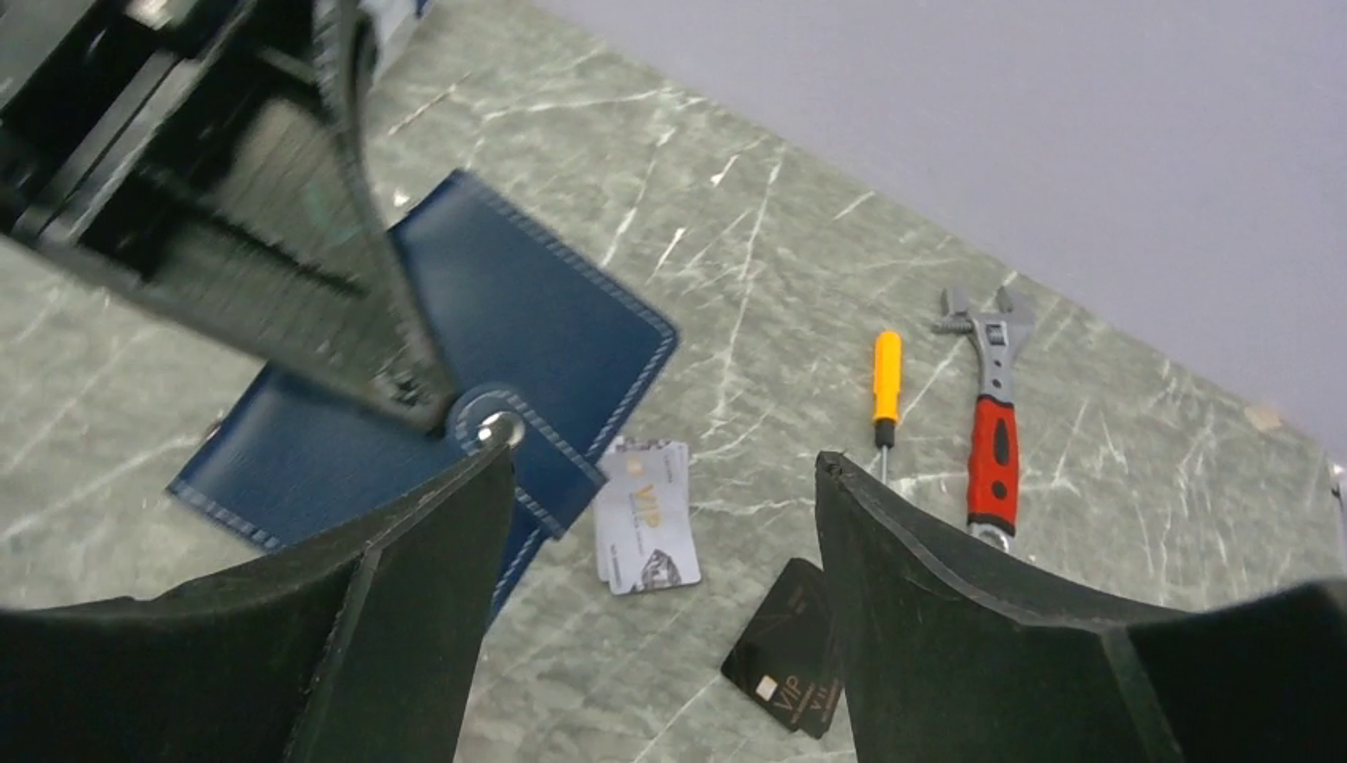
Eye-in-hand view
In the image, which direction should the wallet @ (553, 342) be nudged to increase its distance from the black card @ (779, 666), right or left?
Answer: left
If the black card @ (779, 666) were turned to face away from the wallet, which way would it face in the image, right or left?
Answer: right
